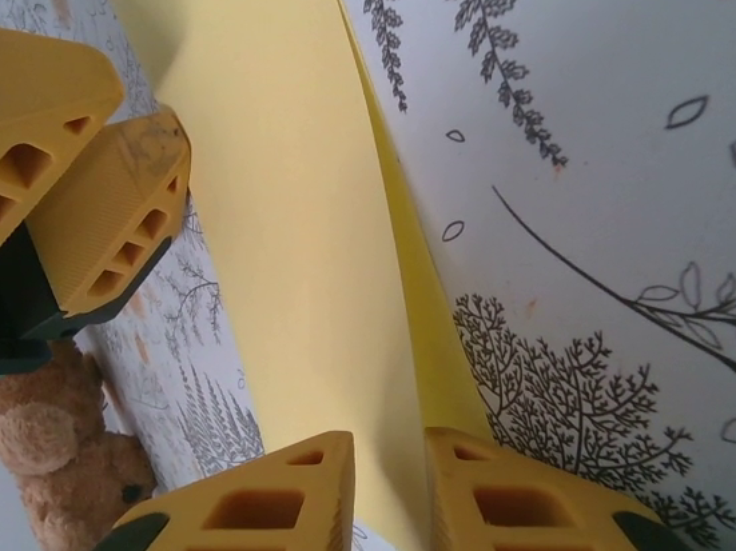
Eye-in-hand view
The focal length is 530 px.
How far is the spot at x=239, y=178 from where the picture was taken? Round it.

13 centimeters

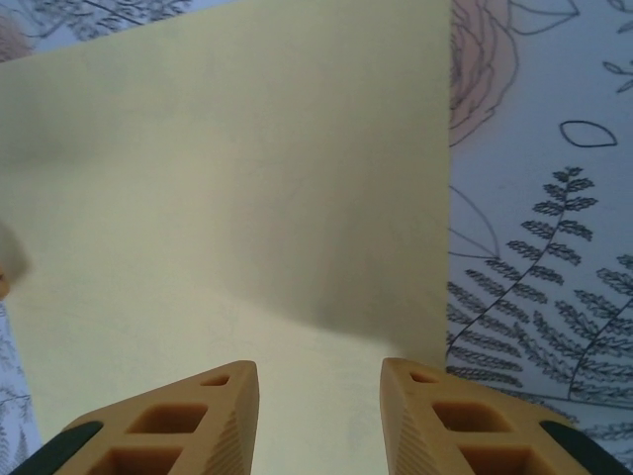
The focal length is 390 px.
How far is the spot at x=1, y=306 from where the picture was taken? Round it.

18 centimeters

